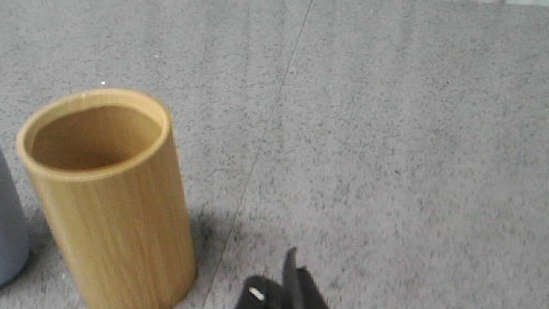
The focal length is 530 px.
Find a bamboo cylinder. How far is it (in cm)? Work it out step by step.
Pixel: (95, 151)
Endpoints: (76, 93), (168, 308)
Span in pixels = sqrt((168 - 76)^2 + (308 - 93)^2) = 234 px
True span ≈ 14.7 cm
Distance from the camera = focal length * true span / span in pixels = 530 * 14.7 / 234 = 33.3 cm
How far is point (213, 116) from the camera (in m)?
0.527
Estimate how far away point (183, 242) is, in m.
0.338
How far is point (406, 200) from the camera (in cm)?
42.8
